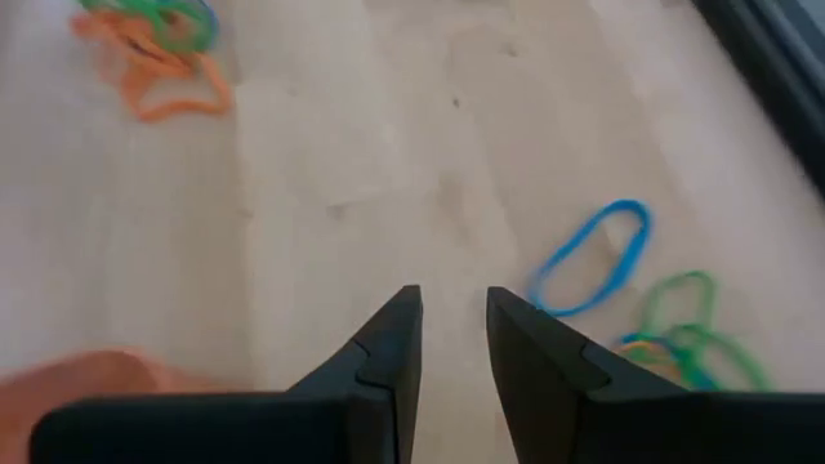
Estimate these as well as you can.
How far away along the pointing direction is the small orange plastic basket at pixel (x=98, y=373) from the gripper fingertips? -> around 2.6 cm
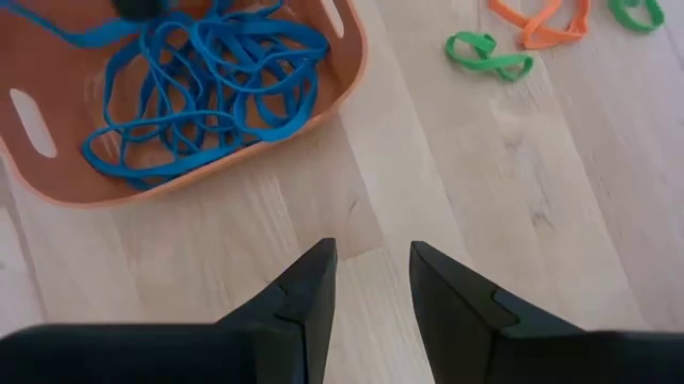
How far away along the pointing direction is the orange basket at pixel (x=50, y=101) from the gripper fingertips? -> around 7.7 cm
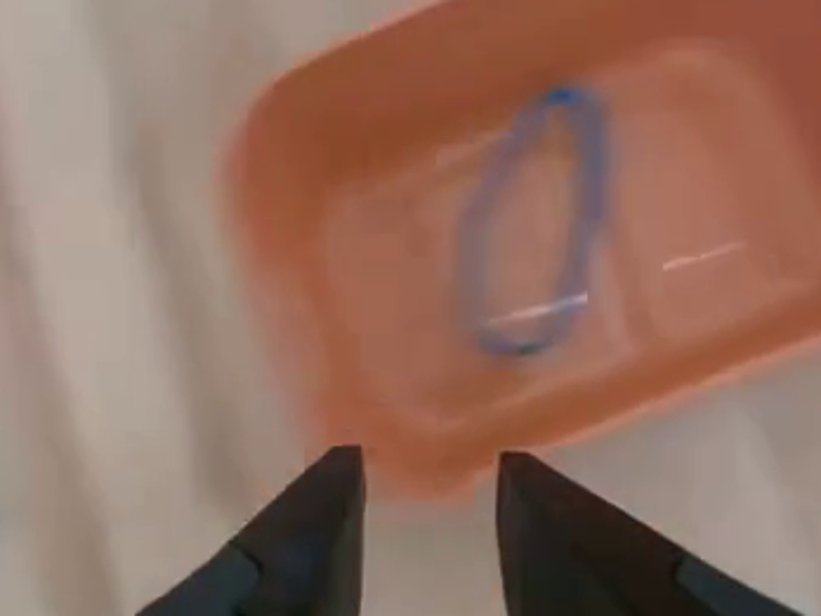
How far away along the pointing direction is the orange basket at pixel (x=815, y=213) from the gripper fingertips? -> around 10.7 cm
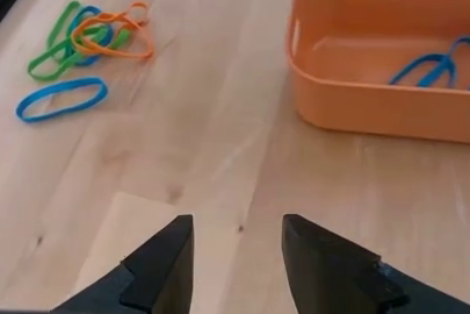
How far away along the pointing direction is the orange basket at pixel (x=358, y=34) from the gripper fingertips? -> around 19.9 cm
